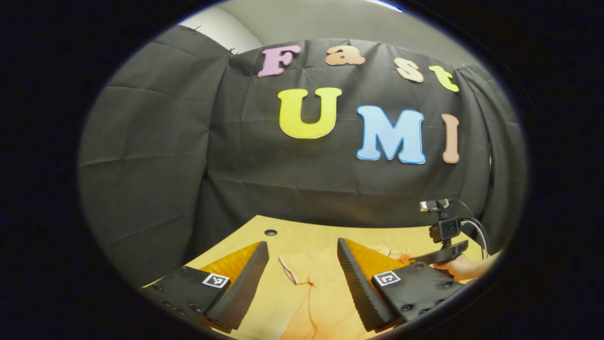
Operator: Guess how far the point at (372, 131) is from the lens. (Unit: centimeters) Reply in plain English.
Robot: The distance between the lens and the point at (372, 131) is 45.3 cm.
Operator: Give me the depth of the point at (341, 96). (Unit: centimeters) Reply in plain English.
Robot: From the lens, the point at (341, 96) is about 46.1 cm away.
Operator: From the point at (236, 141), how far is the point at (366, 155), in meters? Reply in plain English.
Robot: The distance separating the point at (236, 141) and the point at (366, 155) is roughly 0.503 m.
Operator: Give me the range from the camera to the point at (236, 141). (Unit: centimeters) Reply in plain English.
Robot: The distance between the lens and the point at (236, 141) is 57.2 cm.
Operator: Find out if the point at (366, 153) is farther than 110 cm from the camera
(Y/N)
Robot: N
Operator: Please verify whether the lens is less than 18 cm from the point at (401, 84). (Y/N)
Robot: N
